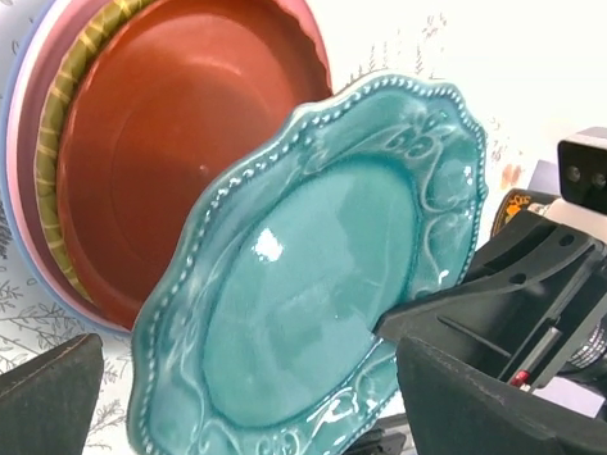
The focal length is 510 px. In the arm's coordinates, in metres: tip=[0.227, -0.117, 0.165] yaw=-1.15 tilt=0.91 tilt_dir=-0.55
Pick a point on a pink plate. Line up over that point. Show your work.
Pink plate: at (62, 19)
Going straight down, the gripper lands at: (189, 318)
Error right in the image ~ 0.011 m, after correcting for the viewing angle (in raw pixels, the point is left of the landing spot)
Error up in the image ~ 0.093 m
Image right, in the arm's axes = (cos(yaw), sin(yaw)) = (cos(-1.15), sin(-1.15)) = (0.408, -0.913)
Image up, in the arm's axes = (-sin(yaw), cos(yaw)) = (0.913, 0.408)
Move = error right * image right + error up * image up = 0.011 * (0.408, -0.913) + 0.093 * (0.913, 0.408) = (0.089, 0.028) m
New position = tip + move = (0.227, -0.117) + (0.089, 0.028) = (0.316, -0.089) m
Distance to move = sqrt(0.089**2 + 0.028**2) = 0.093 m
Lined up before moving (within 0.02 m)? 0.093 >= 0.02, so no
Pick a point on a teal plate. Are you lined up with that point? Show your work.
Teal plate: at (347, 221)
Going straight down, the gripper lands at: (189, 318)
Error right in the image ~ 0.089 m
Error up in the image ~ 0.015 m
Image right, in the arm's axes = (cos(yaw), sin(yaw)) = (cos(-1.15), sin(-1.15)) = (0.408, -0.913)
Image up, in the arm's axes = (-sin(yaw), cos(yaw)) = (0.913, 0.408)
Move = error right * image right + error up * image up = 0.089 * (0.408, -0.913) + 0.015 * (0.913, 0.408) = (0.050, -0.075) m
New position = tip + move = (0.227, -0.117) + (0.050, -0.075) = (0.277, -0.192) m
Distance to move = sqrt(0.050**2 + (-0.075)**2) = 0.090 m
Lined up (within 0.02 m)? 0.090 >= 0.02, so no
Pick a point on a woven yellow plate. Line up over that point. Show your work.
Woven yellow plate: at (127, 5)
Going straight down, the gripper lands at: (189, 318)
Error right in the image ~ 0.034 m, after correcting for the viewing angle (in raw pixels, the point is left of the landing spot)
Error up in the image ~ 0.099 m
Image right, in the arm's axes = (cos(yaw), sin(yaw)) = (cos(-1.15), sin(-1.15)) = (0.408, -0.913)
Image up, in the arm's axes = (-sin(yaw), cos(yaw)) = (0.913, 0.408)
Move = error right * image right + error up * image up = 0.034 * (0.408, -0.913) + 0.099 * (0.913, 0.408) = (0.104, 0.009) m
New position = tip + move = (0.227, -0.117) + (0.104, 0.009) = (0.331, -0.108) m
Distance to move = sqrt(0.104**2 + 0.009**2) = 0.104 m
Lined up before moving (within 0.02 m)? 0.104 >= 0.02, so no
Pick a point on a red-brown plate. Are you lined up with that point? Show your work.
Red-brown plate: at (204, 73)
Going straight down, the gripper lands at: (189, 318)
Error right in the image ~ 0.080 m
Error up in the image ~ 0.074 m
Image right, in the arm's axes = (cos(yaw), sin(yaw)) = (cos(-1.15), sin(-1.15)) = (0.408, -0.913)
Image up, in the arm's axes = (-sin(yaw), cos(yaw)) = (0.913, 0.408)
Move = error right * image right + error up * image up = 0.080 * (0.408, -0.913) + 0.074 * (0.913, 0.408) = (0.100, -0.043) m
New position = tip + move = (0.227, -0.117) + (0.100, -0.043) = (0.327, -0.160) m
Distance to move = sqrt(0.100**2 + (-0.043)**2) = 0.109 m
Lined up (within 0.02 m)? 0.109 >= 0.02, so no
